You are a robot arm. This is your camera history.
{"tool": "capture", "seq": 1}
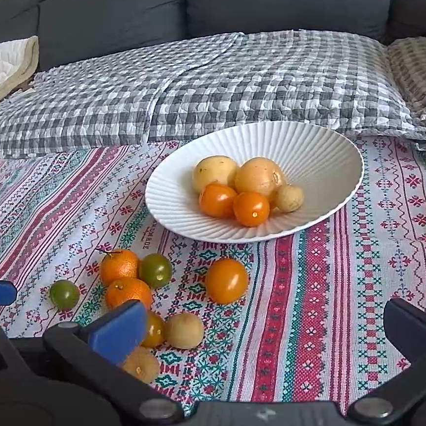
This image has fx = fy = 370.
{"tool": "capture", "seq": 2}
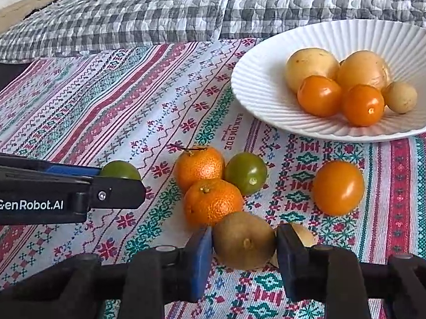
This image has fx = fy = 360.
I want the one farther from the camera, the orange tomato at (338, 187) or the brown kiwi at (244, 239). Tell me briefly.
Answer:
The orange tomato, by depth.
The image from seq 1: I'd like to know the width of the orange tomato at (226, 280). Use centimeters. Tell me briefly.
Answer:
Roughly 3.4 cm.
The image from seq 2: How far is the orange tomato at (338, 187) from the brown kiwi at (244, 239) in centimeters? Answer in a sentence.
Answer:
The distance is about 9.7 cm.
